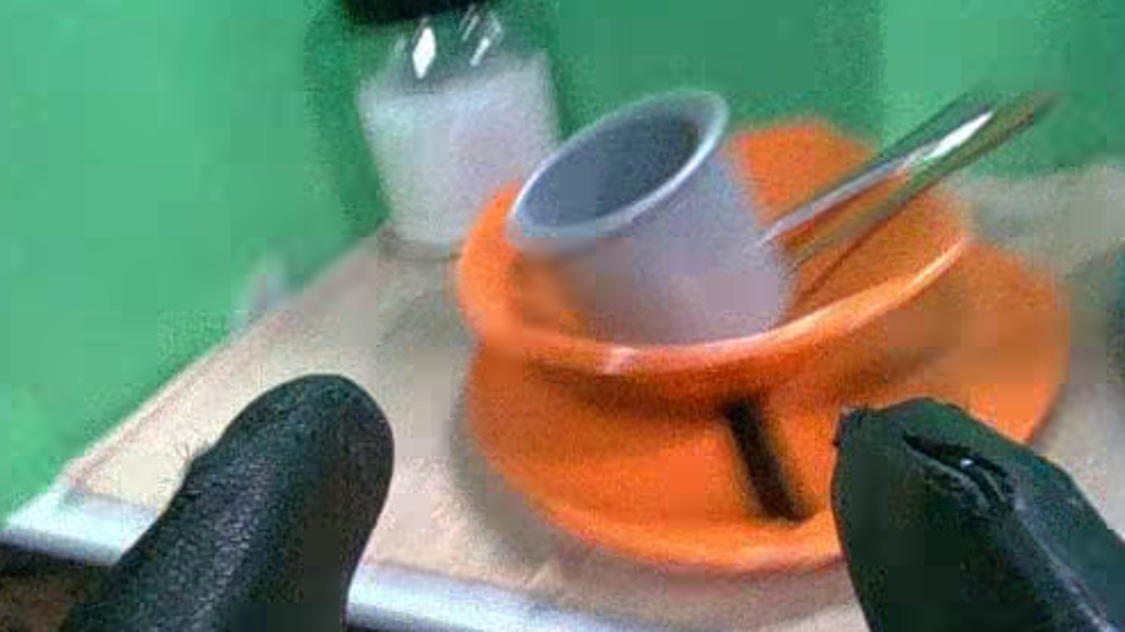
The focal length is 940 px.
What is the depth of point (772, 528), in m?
0.288
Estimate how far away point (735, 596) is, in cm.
28.1
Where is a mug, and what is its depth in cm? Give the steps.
Position in the image: (642, 222)
Endpoints: (553, 273), (749, 197)
Span in the image = sqrt((749 - 553)**2 + (273 - 197)**2) = 210 px
Physical span ~ 7.2 cm
Depth = focal length * physical span / span in the image = 940 * 7.2 / 210 = 32.2 cm
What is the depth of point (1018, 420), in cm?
29.6
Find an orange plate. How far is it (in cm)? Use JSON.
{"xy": [637, 477], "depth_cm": 32.0}
